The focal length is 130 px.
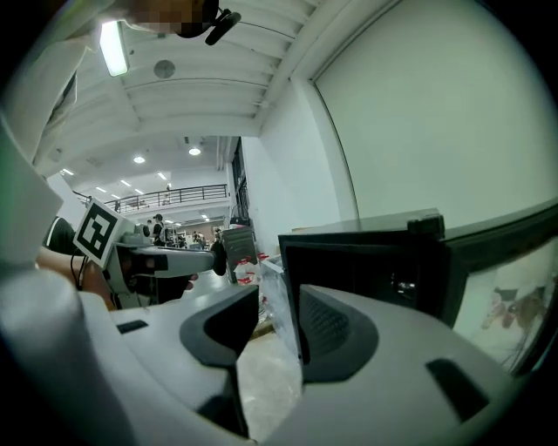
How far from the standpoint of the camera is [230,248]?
1907mm

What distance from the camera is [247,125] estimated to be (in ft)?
6.239

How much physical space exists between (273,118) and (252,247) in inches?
78.48

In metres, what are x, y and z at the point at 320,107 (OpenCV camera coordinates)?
(0.398, -1.088, 1.007)

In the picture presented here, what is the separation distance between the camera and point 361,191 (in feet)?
3.053

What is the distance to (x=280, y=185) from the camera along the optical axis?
5.476 ft

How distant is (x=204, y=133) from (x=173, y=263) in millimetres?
2390

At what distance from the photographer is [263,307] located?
120.9cm

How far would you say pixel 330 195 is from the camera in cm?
96.6

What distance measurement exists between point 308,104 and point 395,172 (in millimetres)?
948

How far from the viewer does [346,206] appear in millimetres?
948

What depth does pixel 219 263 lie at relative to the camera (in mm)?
1667

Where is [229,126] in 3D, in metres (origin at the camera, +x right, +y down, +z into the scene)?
(-0.793, -1.495, 1.769)

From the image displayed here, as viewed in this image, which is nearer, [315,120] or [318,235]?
[318,235]

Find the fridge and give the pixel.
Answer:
(367, 270)

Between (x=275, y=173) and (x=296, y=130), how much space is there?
663mm

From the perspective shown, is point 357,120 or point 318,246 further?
point 357,120

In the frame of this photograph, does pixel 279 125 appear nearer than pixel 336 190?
No
